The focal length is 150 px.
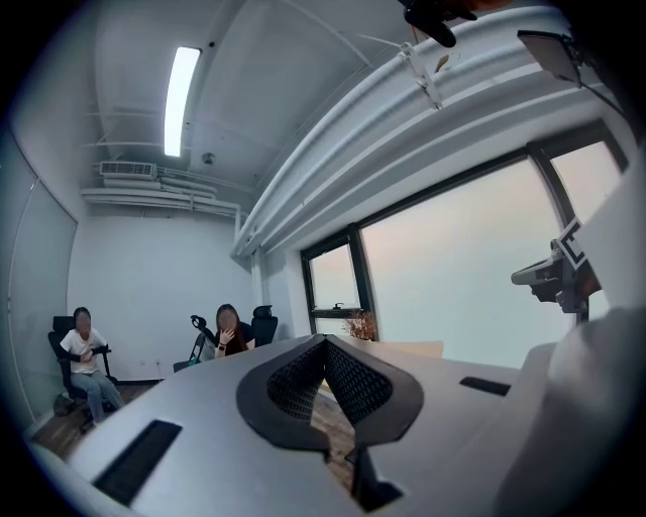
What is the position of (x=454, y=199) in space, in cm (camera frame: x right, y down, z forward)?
(99.2, -45.4, 89.7)

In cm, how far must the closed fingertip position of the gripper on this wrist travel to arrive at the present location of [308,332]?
205.7

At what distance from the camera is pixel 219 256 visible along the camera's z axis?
2.355 meters

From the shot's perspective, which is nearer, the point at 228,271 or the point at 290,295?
the point at 290,295

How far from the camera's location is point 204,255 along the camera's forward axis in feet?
7.166

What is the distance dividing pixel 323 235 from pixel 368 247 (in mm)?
549

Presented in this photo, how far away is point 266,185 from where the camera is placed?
7.125 feet

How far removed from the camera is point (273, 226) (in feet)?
5.548

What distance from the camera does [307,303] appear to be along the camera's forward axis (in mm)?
2038

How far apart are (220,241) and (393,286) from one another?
276.3 centimetres

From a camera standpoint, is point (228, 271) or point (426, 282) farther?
point (228, 271)

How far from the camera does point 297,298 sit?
195.7 centimetres

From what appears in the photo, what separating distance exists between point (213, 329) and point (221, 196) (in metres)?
2.243

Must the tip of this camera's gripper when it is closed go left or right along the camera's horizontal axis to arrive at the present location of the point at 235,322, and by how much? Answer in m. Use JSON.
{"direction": "left", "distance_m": 0.804}

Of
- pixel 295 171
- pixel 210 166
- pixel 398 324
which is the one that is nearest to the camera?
pixel 295 171

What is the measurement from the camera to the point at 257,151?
193.6 centimetres

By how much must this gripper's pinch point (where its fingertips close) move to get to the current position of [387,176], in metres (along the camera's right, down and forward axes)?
(0.453, -0.655, 0.864)

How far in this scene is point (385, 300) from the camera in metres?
1.338

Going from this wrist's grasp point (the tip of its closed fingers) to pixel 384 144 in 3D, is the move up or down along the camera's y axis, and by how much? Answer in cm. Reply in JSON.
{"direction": "up", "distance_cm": 83.6}

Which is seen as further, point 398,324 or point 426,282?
point 398,324

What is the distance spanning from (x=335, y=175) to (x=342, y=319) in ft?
4.912

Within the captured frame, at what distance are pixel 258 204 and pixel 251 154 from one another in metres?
1.382

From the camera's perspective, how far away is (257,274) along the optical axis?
2278 mm

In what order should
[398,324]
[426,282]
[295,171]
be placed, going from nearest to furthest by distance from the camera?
1. [295,171]
2. [426,282]
3. [398,324]

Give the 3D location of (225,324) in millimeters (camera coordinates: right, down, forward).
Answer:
(-859, 576, 1153)

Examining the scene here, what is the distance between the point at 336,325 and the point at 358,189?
1511 mm

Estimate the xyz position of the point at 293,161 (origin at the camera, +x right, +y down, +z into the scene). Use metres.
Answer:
(-0.196, -0.646, 0.890)
